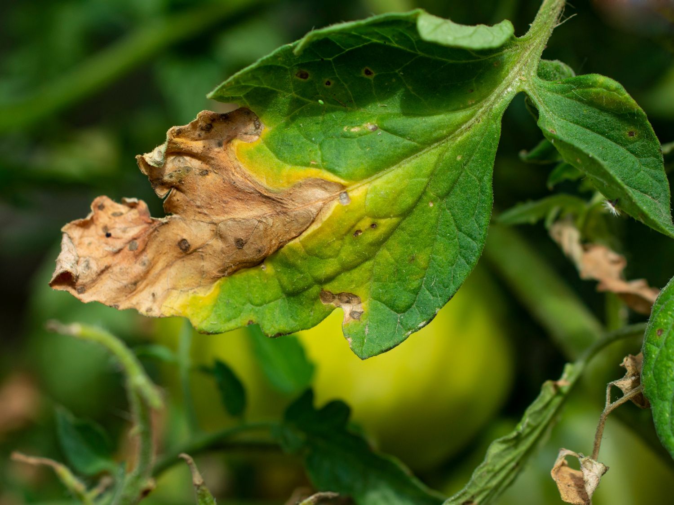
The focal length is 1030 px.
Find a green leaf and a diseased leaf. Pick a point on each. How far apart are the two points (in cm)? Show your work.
Green leaf: at (543, 209), depth: about 18.1 cm
Diseased leaf: at (602, 268), depth: about 18.8 cm
Gap in the image plane: about 1.6 cm
Depth gap = 18.8 - 18.1 = 0.7 cm
Total distance = sqrt(gap in the image plane^2 + depth gap^2) = sqrt(1.6^2 + 0.7^2) = 1.7 cm
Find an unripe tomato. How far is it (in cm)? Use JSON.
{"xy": [392, 382], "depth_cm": 21.4}
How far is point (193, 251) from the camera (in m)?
0.16
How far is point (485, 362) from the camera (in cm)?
22.6
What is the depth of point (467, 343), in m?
0.22
